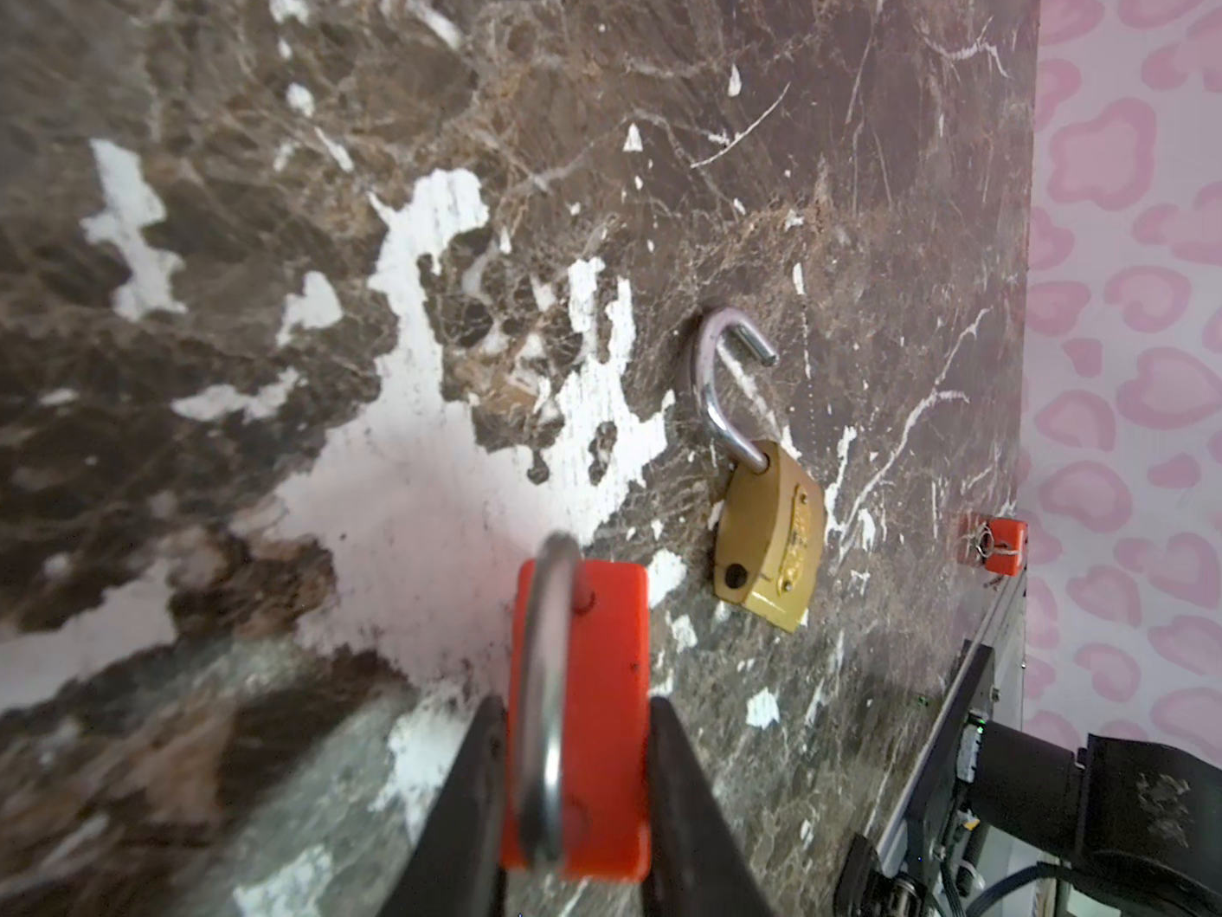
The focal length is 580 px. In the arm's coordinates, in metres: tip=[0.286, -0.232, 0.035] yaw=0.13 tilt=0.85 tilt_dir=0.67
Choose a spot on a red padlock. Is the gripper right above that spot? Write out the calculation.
Red padlock: at (607, 625)
Where the gripper would land: (460, 664)
Gap right in the picture ≈ 0.001 m
Gap up in the picture ≈ 0.019 m
Picture right, in the arm's axes = (cos(yaw), sin(yaw)) = (cos(0.13), sin(0.13)) = (0.992, 0.130)
Picture up, in the arm's axes = (-sin(yaw), cos(yaw)) = (-0.130, 0.992)
Move = gap right × picture right + gap up × picture up = 0.001 × (0.992, 0.130) + 0.019 × (-0.130, 0.992) = (-0.001, 0.019) m
Target = tip + move = (0.286, -0.232) + (-0.001, 0.019) = (0.285, -0.213) m
Length of the move = √((-0.001)² + 0.019²) = 0.019 m
Lined up (within 0.02 m)? 0.019 < 0.02, so yes
